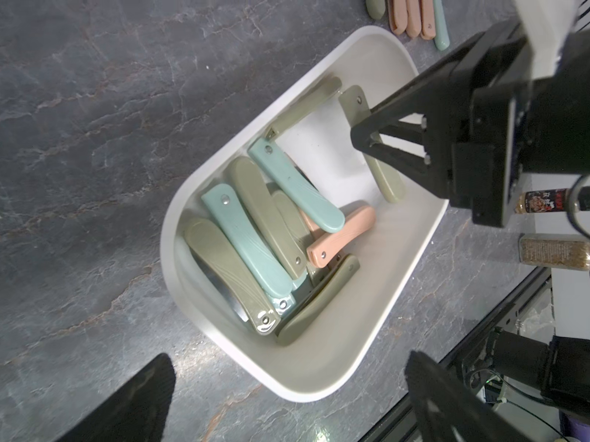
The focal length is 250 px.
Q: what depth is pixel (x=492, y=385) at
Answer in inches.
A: Approximately 16.5 inches.
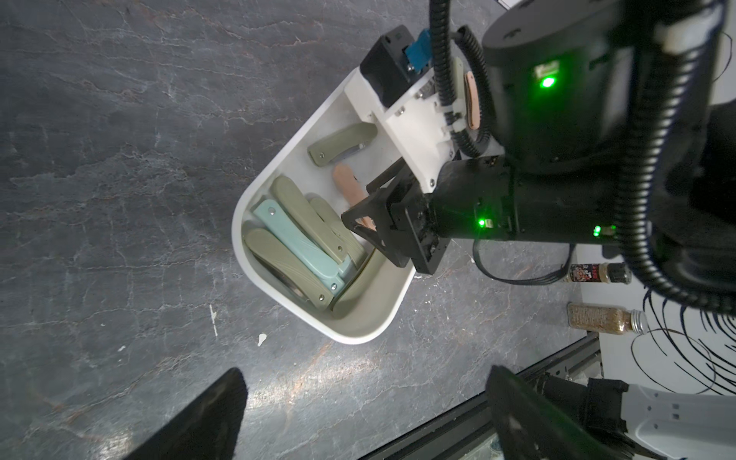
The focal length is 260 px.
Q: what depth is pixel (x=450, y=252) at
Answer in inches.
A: Approximately 15.4 inches.
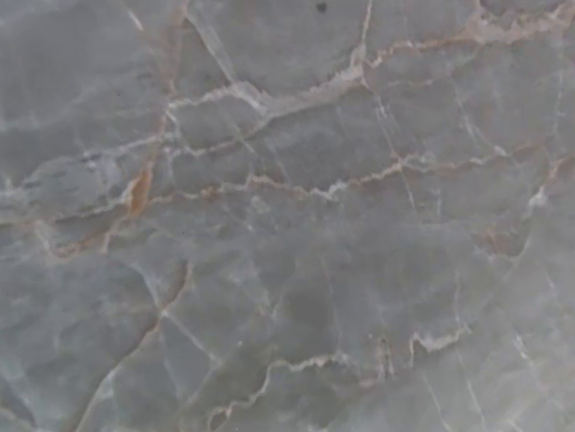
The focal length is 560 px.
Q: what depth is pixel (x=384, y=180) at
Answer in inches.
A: Approximately 5.2 inches.
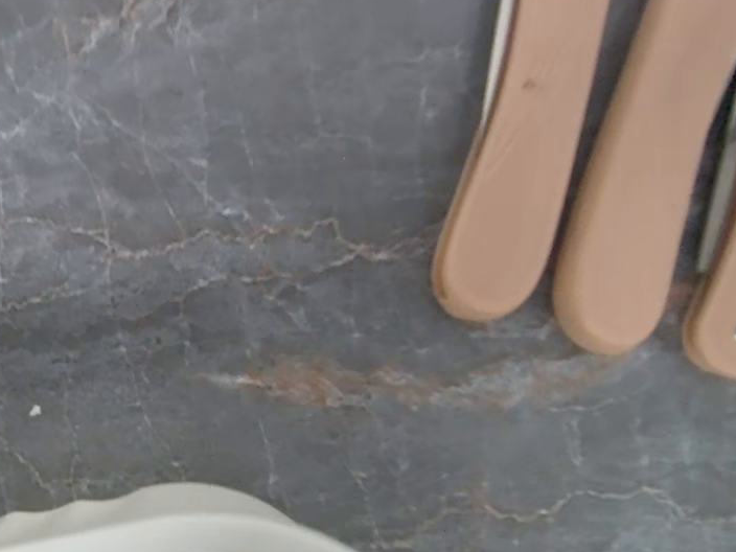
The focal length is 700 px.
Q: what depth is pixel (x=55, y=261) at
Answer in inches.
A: Approximately 6.2 inches.
